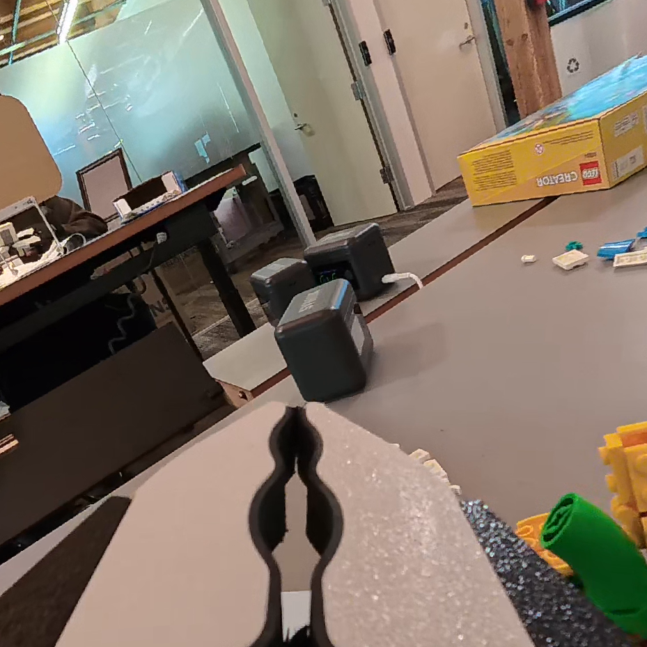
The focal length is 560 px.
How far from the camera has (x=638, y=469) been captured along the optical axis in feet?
0.441

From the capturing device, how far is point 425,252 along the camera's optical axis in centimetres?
63.2

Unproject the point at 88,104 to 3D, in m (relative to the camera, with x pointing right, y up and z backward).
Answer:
(-1.432, 1.246, -3.686)

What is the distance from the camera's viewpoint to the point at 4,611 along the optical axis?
0.066m

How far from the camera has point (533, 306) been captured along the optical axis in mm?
391

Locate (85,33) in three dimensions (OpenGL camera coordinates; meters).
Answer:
(-1.440, 1.653, -3.756)

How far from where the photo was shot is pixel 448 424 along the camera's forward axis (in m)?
0.295

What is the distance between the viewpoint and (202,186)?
5.638 feet

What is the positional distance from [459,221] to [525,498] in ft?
1.671

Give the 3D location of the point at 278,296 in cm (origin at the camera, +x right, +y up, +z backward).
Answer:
(-4.3, 1.8, -54.0)

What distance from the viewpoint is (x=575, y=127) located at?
0.566 metres

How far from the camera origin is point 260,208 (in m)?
4.502

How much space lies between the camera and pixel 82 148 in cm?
366.0
